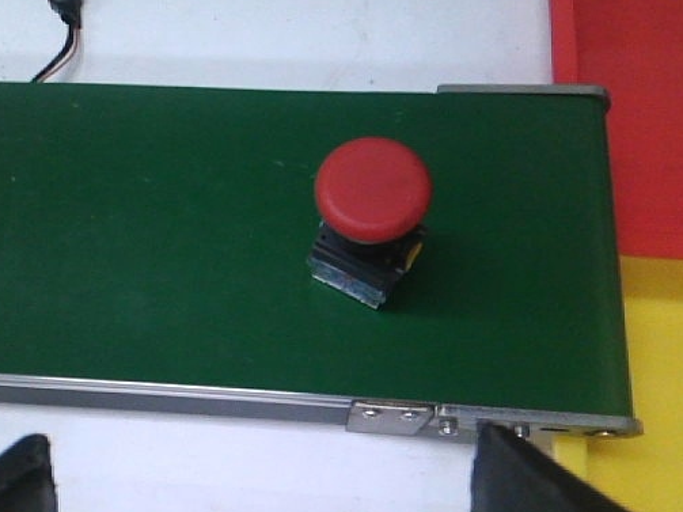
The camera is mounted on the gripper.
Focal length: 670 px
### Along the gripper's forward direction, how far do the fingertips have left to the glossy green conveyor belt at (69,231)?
0.199 meters

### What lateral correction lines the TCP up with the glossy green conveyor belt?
0.092 meters left

